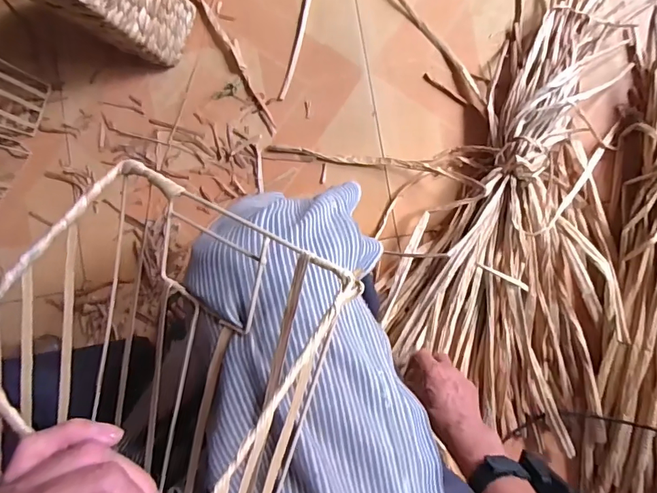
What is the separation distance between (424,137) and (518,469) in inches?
20.16

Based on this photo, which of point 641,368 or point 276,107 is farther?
point 276,107

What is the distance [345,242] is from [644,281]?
1.835 ft

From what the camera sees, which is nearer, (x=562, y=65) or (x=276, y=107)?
(x=562, y=65)

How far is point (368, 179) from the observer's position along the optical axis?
0.770 m

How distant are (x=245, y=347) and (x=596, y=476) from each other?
2.231 ft

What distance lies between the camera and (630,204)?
684 millimetres

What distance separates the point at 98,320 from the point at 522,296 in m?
0.752

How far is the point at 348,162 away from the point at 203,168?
0.265 metres

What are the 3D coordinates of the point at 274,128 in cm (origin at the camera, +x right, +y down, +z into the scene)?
(-9.7, -21.3, 78.8)

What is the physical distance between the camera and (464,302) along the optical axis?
0.714m

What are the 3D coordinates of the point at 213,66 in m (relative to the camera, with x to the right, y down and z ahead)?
(-0.211, -0.333, 0.804)

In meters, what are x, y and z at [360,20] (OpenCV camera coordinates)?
(0.055, -0.399, 0.768)

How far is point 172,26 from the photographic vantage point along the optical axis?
2.458 feet

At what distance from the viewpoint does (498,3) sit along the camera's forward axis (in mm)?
742

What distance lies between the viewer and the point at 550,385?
71.8cm

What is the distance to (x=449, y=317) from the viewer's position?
71.5 centimetres

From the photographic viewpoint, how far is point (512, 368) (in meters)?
0.726

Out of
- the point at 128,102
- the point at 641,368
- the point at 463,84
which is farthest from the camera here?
the point at 128,102

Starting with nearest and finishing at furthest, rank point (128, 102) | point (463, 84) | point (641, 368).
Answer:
point (641, 368)
point (463, 84)
point (128, 102)

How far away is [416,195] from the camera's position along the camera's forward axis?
0.760 m

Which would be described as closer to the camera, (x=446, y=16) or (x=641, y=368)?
(x=641, y=368)

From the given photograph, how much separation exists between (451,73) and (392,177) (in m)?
0.203
